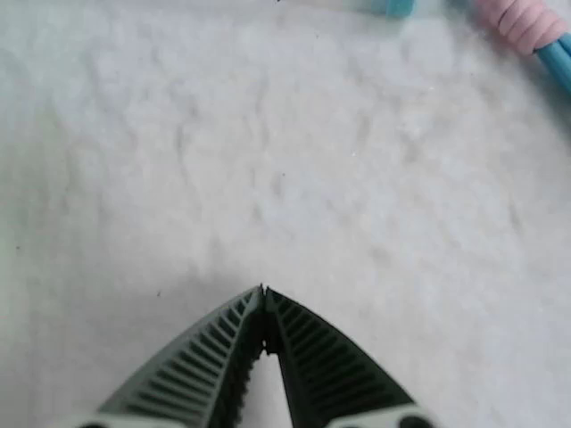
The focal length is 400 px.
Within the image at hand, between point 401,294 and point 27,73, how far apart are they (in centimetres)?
17.4

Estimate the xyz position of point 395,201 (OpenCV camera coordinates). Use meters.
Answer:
(0.041, -0.005, 0.148)

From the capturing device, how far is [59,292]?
6.00 inches

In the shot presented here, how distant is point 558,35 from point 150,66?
160mm

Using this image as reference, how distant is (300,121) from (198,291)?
0.075 meters

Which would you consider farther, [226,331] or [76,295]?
[76,295]

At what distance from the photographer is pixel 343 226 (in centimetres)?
14.8

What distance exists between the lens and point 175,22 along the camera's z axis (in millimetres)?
169

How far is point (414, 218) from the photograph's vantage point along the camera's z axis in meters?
0.146

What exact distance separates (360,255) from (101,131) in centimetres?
11.4

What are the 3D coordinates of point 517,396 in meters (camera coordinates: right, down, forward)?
(0.078, 0.061, 0.135)

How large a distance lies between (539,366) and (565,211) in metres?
0.055

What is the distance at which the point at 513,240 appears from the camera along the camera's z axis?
0.144 m

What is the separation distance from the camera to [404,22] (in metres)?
0.161

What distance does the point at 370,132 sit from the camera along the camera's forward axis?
0.506 feet

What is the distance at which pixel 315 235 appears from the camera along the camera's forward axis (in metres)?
0.148

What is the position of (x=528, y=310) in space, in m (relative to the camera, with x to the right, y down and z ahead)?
(0.084, 0.033, 0.139)

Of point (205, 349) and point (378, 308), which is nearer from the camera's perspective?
point (205, 349)

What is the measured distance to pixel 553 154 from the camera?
14.8 centimetres

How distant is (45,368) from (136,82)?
0.115 metres
